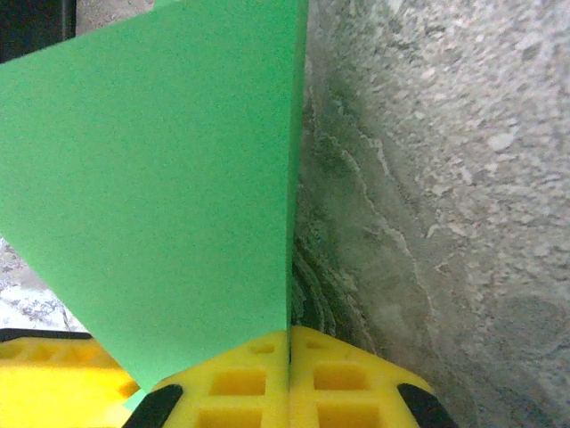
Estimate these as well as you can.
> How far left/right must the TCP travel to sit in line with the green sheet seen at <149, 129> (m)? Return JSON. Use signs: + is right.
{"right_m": -0.035}
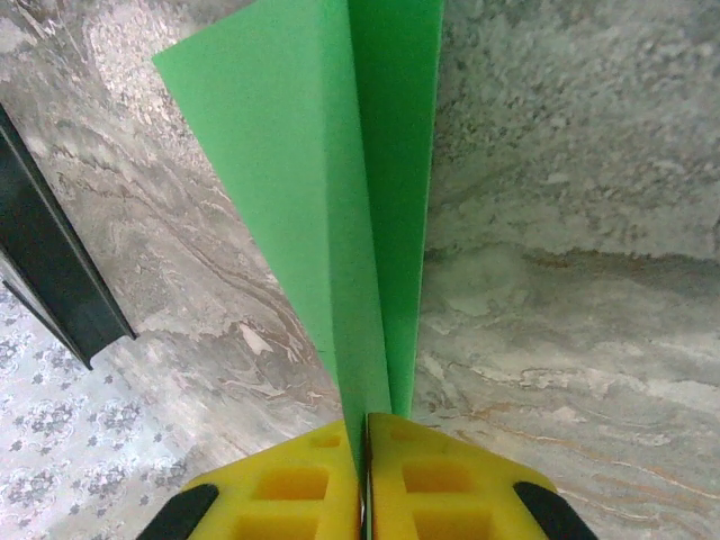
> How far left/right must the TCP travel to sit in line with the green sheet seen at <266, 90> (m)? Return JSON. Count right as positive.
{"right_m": -0.023}
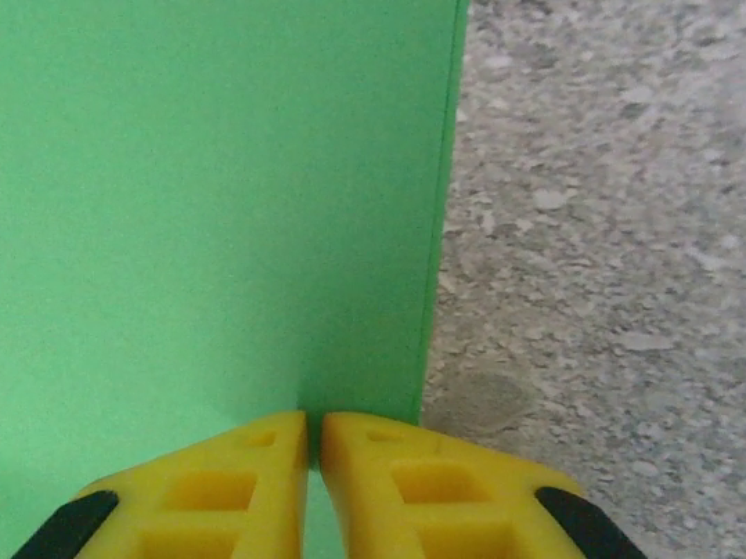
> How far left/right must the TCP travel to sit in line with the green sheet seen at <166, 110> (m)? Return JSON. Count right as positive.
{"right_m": -0.024}
